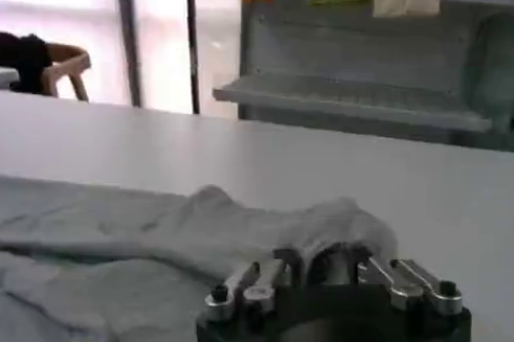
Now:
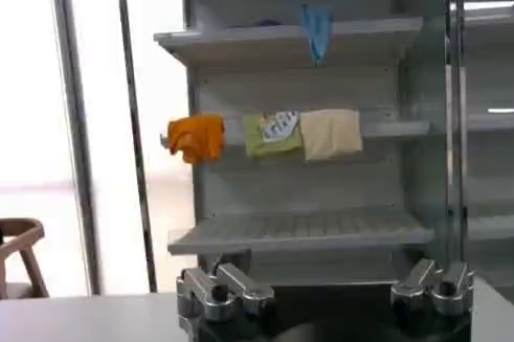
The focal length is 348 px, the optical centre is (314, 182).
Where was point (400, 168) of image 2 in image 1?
[469, 51]
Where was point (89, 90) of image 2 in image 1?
out of view
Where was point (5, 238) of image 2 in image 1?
[53, 62]
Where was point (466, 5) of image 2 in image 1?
out of view
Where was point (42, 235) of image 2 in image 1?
[88, 65]
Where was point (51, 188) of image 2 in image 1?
[95, 19]
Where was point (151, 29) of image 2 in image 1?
out of view
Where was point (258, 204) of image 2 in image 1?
[305, 66]
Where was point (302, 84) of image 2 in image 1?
out of view
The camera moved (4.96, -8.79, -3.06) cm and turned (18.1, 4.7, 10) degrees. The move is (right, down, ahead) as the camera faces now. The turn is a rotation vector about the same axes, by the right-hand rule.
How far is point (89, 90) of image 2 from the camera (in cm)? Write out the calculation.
In image 1: out of view, so can't triangulate
Estimated depth ≈ 175.7 cm
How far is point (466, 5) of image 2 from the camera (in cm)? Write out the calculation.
In image 1: out of view, so can't triangulate
Estimated depth ≈ 103.4 cm
